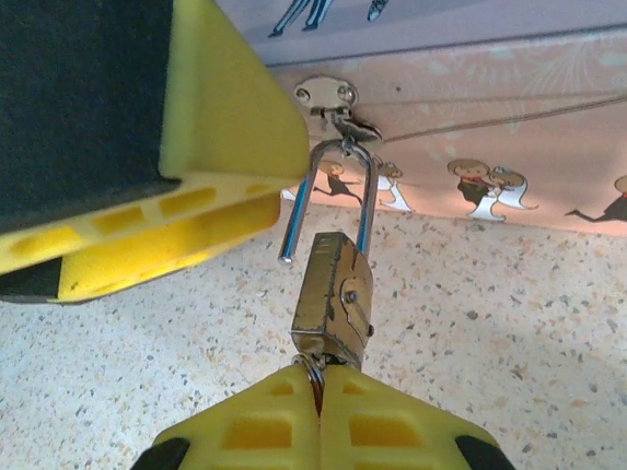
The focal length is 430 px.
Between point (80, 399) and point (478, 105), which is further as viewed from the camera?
point (80, 399)

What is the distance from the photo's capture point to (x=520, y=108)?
0.11 meters

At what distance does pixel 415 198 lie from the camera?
0.17 m

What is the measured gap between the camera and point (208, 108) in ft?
0.21

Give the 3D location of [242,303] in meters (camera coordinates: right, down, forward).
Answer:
(-0.034, 0.033, 0.205)

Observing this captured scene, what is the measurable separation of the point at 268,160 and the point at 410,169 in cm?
9.2

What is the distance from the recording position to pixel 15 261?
6.5 centimetres

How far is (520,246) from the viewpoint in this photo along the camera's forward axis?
0.523 ft

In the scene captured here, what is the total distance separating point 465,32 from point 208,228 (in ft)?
0.27

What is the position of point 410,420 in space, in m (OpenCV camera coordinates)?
(0.016, 0.030, 0.070)

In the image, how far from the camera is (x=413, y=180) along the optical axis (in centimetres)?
16.3

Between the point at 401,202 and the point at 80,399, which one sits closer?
the point at 401,202

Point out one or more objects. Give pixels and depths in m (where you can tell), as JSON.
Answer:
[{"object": "key ring", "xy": [311, 368]}, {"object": "brass padlock", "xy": [335, 289], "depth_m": 0.096}]

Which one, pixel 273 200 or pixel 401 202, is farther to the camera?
pixel 401 202

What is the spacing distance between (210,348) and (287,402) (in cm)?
13.4

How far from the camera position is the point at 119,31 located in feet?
0.20

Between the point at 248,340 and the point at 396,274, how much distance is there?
72 mm

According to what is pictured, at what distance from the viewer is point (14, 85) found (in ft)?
0.18
